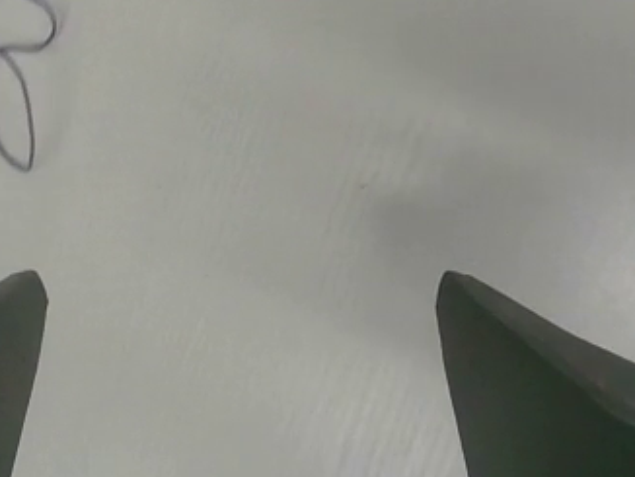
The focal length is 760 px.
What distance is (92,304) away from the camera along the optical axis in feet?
1.233

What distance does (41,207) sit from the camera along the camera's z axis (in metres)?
0.379

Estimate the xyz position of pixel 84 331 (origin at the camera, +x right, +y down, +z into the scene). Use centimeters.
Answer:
(-11.8, 4.7, 37.8)

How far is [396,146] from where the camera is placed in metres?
0.332

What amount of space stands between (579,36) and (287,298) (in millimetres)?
165

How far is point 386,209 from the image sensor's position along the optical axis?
33.5cm

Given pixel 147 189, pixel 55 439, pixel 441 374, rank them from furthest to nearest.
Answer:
1. pixel 55 439
2. pixel 147 189
3. pixel 441 374

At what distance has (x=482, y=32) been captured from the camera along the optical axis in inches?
12.59

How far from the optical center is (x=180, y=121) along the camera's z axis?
0.356 metres

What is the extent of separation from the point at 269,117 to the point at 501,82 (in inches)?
3.98

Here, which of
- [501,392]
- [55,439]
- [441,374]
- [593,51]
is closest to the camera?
[501,392]

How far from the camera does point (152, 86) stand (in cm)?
35.8

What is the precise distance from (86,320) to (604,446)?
12.86 inches

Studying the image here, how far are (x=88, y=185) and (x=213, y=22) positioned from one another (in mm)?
102

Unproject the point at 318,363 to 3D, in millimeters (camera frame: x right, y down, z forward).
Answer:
(0, 56, 348)

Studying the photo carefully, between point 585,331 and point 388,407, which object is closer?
point 585,331

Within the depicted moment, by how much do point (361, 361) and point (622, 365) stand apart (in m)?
0.243

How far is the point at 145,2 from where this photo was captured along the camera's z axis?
0.356 meters

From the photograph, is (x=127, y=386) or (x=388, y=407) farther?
(x=127, y=386)

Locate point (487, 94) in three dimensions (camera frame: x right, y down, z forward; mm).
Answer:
(70, -60, 321)

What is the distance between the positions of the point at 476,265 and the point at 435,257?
0.056 feet

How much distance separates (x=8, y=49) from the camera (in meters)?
0.377
